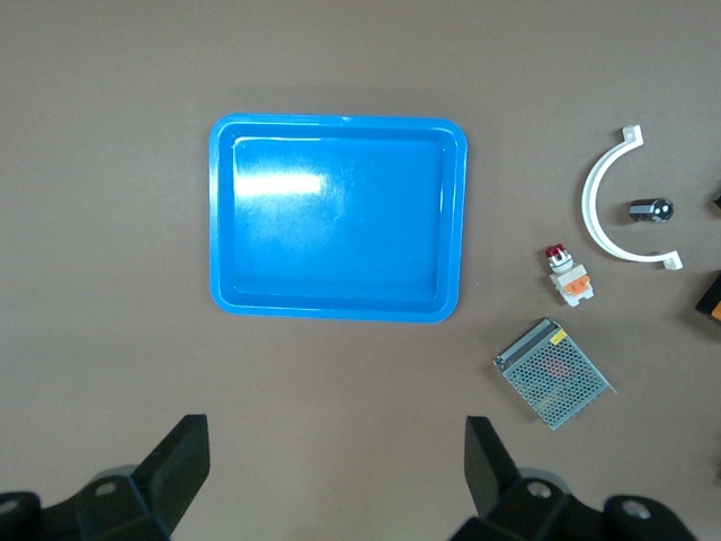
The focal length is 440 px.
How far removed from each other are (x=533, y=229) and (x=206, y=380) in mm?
512

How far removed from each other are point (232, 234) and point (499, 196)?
36.9 centimetres

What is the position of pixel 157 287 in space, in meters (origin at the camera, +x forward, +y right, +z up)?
(0.622, -0.296, -0.018)

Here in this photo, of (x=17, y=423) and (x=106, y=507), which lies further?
(x=17, y=423)

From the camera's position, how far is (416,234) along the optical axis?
0.599m

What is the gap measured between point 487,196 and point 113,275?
53.8 cm

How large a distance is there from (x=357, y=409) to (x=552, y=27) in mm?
579

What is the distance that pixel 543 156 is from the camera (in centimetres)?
58.0

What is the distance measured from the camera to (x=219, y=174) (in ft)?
1.883

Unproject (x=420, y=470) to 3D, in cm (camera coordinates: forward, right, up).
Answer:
(64.5, 8.4, -29.0)

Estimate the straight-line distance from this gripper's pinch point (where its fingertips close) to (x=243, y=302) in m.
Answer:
0.465

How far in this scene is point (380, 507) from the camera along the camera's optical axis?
0.656 meters

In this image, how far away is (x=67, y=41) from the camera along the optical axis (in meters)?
0.581

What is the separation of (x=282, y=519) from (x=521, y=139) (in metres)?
0.653

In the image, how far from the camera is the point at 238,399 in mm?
641

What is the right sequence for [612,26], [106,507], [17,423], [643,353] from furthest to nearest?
1. [17,423]
2. [643,353]
3. [612,26]
4. [106,507]

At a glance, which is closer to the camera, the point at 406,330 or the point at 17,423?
the point at 406,330

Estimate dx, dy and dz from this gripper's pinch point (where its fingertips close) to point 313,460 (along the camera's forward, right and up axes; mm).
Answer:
(485, -65, -214)

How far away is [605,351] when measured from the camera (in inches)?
24.10

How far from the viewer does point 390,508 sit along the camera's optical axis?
65.6cm

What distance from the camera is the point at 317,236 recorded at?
0.603 metres

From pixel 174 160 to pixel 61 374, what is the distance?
363 mm

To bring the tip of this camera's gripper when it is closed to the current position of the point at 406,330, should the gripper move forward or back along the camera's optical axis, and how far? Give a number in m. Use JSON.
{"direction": "forward", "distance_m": 0.454}

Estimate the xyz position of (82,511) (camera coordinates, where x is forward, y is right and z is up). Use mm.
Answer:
(96, -63, -53)

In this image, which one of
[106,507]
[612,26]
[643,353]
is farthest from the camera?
[643,353]

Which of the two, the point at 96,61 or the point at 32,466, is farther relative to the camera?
the point at 32,466

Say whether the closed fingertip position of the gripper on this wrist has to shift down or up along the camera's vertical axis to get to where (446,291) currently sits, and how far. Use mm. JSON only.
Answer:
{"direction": "up", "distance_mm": 41}
